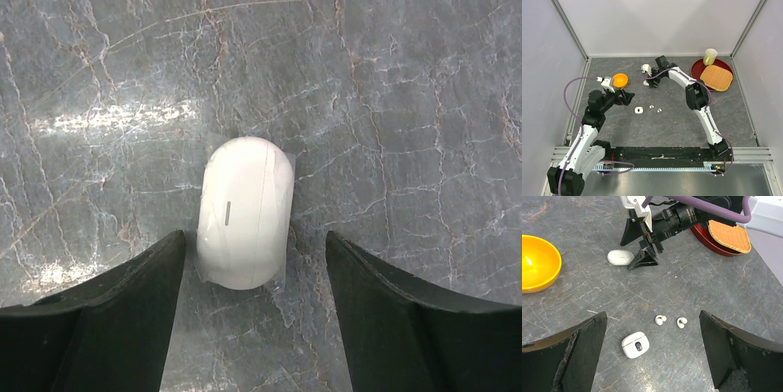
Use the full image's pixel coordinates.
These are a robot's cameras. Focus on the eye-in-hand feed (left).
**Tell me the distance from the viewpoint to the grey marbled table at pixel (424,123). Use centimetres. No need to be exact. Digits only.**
16

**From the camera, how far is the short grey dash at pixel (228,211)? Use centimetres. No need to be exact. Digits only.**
13

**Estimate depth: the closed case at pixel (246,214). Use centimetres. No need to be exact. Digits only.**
13

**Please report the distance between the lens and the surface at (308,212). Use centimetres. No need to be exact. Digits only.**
16

